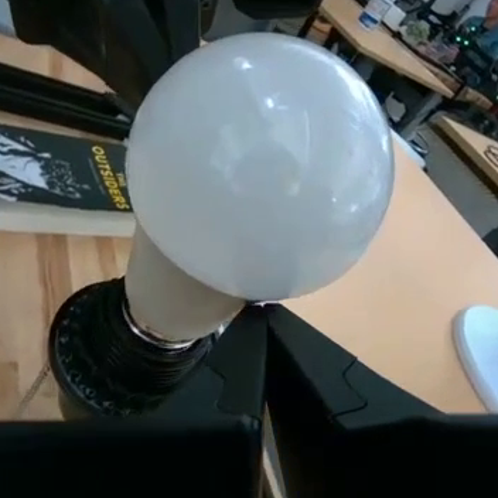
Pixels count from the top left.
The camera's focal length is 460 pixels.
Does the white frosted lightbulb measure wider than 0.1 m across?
no
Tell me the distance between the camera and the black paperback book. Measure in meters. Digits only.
0.421
